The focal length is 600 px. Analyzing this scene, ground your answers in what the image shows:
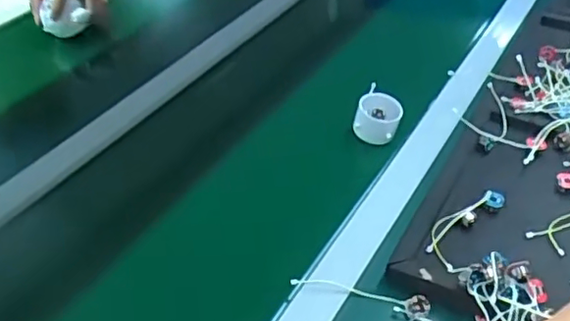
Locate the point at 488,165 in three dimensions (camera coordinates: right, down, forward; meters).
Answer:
(0.218, 0.005, 0.627)

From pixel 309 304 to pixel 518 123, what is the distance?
337 millimetres

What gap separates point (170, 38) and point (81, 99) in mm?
180

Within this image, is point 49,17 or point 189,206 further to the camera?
point 49,17

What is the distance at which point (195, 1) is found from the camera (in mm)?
1153

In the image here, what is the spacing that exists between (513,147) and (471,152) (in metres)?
0.044

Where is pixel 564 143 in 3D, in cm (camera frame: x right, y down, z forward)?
(30.9, -1.8, 64.1)

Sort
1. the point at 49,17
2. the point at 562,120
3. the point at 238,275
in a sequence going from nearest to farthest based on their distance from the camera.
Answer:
the point at 562,120
the point at 238,275
the point at 49,17

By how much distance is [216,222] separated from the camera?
2.334 ft

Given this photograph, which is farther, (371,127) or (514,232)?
(371,127)

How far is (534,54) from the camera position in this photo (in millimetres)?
815

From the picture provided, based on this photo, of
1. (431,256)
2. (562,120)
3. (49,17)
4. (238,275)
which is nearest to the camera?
(431,256)

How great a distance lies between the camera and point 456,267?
0.523 m

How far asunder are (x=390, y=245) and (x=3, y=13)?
0.921 metres

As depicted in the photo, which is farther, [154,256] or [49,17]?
[49,17]

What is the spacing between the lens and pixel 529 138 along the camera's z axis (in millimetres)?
642

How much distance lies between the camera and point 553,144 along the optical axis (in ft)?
2.105

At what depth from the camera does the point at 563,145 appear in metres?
0.641

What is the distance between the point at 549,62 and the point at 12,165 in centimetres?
81.2

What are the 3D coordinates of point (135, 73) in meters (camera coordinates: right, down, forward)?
(-0.239, -0.140, 0.983)

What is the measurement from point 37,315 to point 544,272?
3.444 feet

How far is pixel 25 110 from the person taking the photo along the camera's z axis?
94.0 cm

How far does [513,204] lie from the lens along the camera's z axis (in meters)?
0.577
